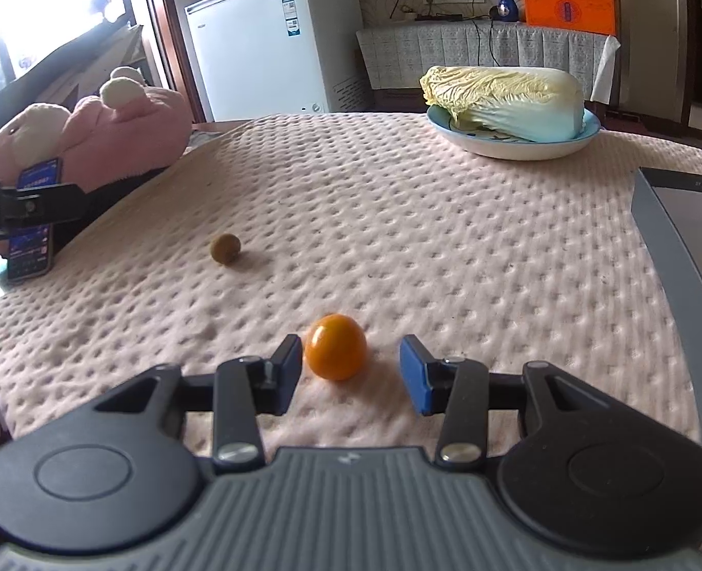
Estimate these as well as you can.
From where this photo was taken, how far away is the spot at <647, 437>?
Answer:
Depth: 2.0 inches.
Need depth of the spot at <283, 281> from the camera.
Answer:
10.4 inches from the camera.
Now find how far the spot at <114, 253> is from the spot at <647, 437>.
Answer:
Looks like 16.5 inches.
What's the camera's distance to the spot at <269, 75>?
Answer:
Around 67.6 inches.
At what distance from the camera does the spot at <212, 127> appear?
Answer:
Estimated at 26.1 inches.
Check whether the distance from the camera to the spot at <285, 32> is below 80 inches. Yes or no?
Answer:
yes
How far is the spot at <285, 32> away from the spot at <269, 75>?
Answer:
Around 10.6 inches.
